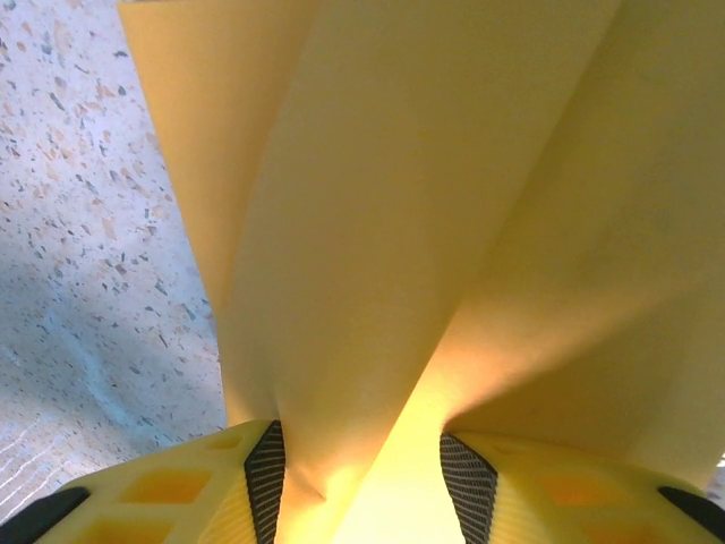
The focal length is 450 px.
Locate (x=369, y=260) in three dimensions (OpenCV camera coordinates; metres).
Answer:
(0.001, -0.003, 0.072)

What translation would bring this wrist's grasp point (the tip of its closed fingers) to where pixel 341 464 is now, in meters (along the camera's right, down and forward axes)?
(-0.007, 0.009, 0.010)

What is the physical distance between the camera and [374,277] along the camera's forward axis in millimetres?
73

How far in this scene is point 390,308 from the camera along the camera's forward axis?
0.075 m

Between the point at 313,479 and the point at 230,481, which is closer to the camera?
the point at 230,481

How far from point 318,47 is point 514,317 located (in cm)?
4.7

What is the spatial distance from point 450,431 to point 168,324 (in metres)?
0.073

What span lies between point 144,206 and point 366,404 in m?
0.061

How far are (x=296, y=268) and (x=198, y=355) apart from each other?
0.051 m

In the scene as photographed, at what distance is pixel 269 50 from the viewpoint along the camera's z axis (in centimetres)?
6.1

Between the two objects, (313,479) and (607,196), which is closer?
(607,196)

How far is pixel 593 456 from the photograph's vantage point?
0.072 metres

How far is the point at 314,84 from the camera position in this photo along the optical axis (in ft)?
0.201

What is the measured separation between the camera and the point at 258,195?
75 mm

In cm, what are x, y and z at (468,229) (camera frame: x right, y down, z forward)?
(1.5, -0.7, 6.3)

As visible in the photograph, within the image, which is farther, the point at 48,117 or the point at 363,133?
the point at 48,117

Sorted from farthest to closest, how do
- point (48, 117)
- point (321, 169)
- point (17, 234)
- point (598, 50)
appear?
1. point (17, 234)
2. point (48, 117)
3. point (321, 169)
4. point (598, 50)

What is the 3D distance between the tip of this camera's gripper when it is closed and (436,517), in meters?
0.030

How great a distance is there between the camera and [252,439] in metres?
0.078

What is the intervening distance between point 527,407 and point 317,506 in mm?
67

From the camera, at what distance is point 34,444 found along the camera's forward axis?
229 millimetres

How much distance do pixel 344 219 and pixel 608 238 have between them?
1.45 inches

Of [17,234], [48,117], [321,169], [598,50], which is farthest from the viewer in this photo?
[17,234]

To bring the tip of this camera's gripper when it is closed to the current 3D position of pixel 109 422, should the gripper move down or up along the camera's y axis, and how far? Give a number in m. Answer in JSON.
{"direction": "down", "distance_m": 0.020}

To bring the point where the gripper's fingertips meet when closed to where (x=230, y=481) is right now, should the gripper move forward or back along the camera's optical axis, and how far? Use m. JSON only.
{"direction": "back", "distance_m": 0.029}

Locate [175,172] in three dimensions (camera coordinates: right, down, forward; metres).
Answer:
(-0.035, -0.019, 0.082)

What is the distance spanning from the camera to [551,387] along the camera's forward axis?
7.2 cm
